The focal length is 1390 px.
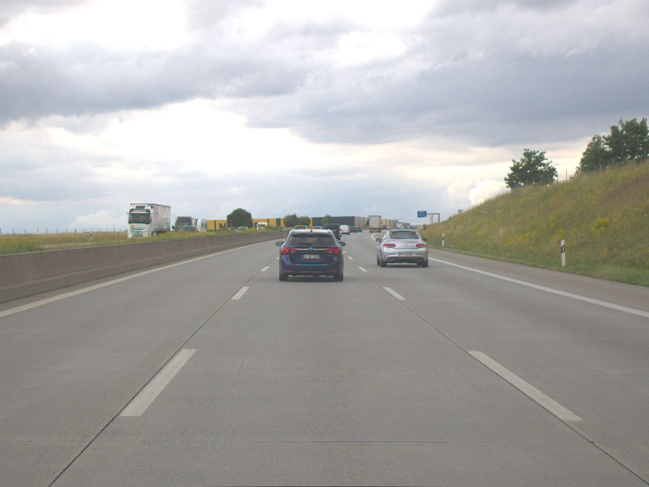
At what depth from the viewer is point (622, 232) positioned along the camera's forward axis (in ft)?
212

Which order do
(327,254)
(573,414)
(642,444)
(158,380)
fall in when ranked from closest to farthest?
(642,444) < (573,414) < (158,380) < (327,254)

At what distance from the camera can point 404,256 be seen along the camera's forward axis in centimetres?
5017

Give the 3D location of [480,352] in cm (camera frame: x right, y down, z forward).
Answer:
(185, 128, 1653)

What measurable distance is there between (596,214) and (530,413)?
68237mm

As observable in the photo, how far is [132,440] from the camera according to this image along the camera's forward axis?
9.78m

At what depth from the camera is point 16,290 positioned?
89.3ft

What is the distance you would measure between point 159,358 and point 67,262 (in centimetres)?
1831

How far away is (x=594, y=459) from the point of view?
9.04 meters

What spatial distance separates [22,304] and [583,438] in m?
17.7

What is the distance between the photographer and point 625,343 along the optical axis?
17999 mm

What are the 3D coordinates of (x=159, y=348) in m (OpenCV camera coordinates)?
(-2.01, 1.27, 16.89)

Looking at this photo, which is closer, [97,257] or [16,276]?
[16,276]

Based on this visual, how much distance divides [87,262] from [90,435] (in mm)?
26510

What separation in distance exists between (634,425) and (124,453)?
3931 millimetres

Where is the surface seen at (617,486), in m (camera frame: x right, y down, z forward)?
(1.70, 1.40, 8.09)

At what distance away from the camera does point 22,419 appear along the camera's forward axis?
35.1 feet

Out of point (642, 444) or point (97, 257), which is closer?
point (642, 444)

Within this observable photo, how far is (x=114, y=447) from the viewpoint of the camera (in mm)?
9432

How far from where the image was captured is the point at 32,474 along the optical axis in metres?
8.40

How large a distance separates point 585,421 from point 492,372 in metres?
3.60

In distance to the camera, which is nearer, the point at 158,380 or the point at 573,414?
the point at 573,414

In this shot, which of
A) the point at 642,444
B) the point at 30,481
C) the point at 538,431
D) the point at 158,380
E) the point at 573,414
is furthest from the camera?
the point at 158,380
